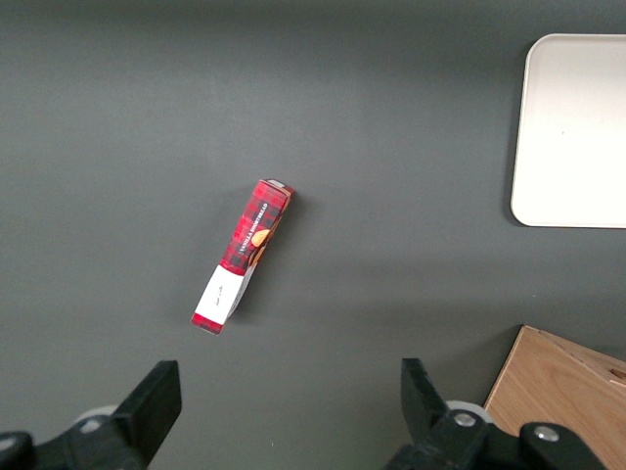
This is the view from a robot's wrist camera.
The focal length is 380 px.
For this image, determine the depth of the spot at (x=302, y=127). Measure in inches. Roughly is fine. Format: JSON

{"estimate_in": 21}

What's nearer the camera in this picture, the spot at (x=232, y=295) or the spot at (x=69, y=413)? Format: JSON

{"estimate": "spot at (x=232, y=295)"}

Which one is deeper in the image, the spot at (x=396, y=147) or the spot at (x=343, y=455)? Format: JSON

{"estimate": "spot at (x=343, y=455)"}

How much is the distance from the spot at (x=371, y=416) to the spot at (x=232, y=295)? Measure in inches. Roughly is fine. Format: JSON

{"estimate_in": 12}

How far into the scene is the spot at (x=371, y=416), counting from the camera? Measure in inches. Roughly is fine. Format: JSON

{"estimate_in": 24}

